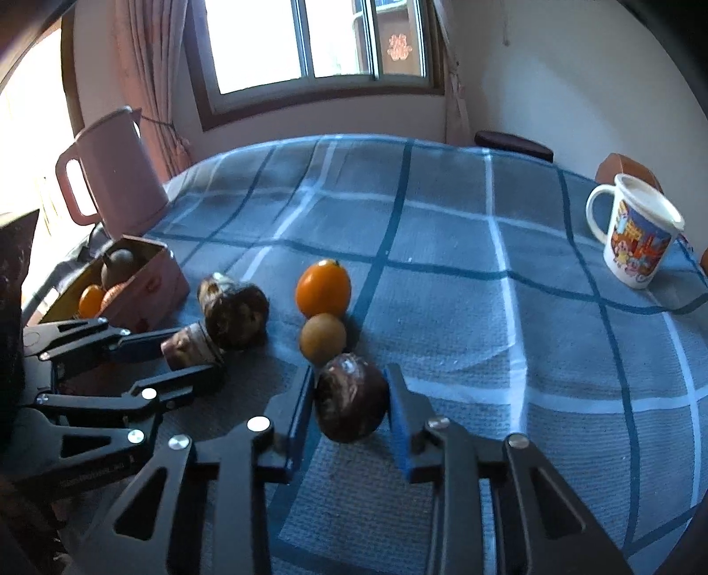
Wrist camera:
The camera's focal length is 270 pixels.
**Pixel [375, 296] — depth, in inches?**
7.5 in

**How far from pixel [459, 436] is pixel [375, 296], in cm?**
13.0 cm

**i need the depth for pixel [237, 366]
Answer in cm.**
15.2 cm

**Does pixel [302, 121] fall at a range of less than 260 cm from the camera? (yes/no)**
Yes

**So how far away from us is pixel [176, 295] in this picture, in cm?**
20.0 cm

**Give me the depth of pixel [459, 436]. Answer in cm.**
6.6 cm

